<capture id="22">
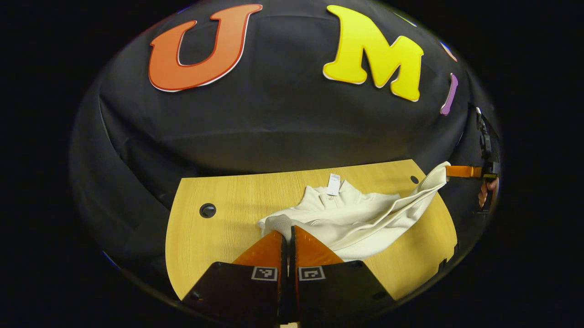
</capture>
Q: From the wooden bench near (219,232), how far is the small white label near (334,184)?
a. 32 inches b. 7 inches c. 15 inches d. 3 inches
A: c.
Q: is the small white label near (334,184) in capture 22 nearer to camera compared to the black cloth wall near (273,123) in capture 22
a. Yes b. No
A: b.
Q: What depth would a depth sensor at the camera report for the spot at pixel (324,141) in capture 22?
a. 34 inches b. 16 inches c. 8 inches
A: b.
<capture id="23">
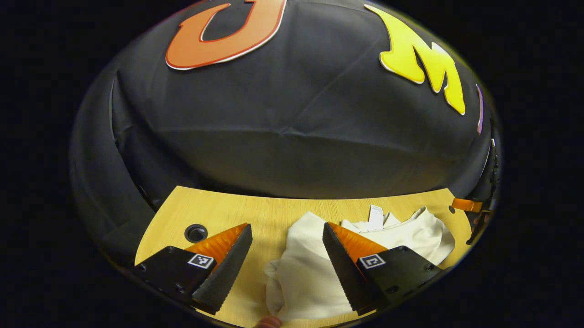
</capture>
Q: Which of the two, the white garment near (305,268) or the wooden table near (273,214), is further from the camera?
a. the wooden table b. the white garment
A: a.
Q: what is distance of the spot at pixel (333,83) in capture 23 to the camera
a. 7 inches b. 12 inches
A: a.
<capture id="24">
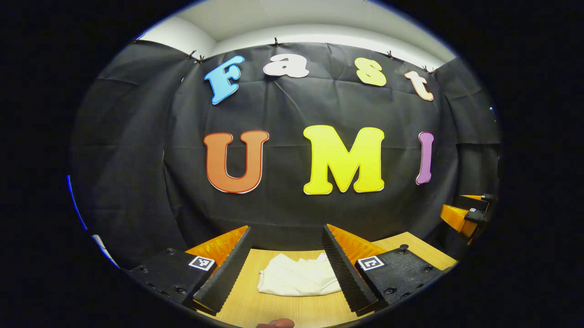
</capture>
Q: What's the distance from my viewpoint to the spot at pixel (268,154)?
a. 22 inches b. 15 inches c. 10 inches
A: a.
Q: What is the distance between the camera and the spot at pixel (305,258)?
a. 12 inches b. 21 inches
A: b.
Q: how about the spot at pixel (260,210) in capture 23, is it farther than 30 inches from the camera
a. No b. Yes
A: a.
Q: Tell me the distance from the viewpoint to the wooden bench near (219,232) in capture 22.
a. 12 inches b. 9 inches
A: a.
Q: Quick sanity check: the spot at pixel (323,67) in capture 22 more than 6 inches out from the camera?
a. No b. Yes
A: b.
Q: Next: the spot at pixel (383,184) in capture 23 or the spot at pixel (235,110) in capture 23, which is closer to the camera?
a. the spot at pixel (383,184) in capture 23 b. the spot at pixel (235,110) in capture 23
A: b.
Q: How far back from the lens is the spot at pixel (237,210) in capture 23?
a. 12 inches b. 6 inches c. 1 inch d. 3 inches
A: a.
